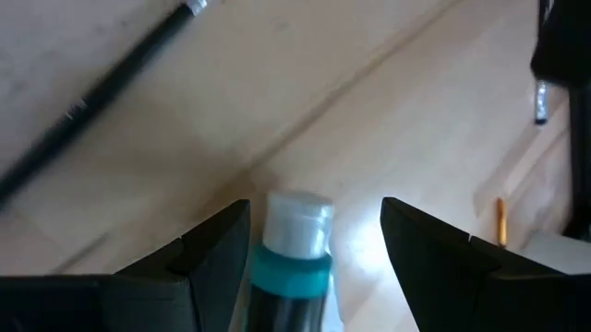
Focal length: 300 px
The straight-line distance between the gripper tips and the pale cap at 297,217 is 1 cm.
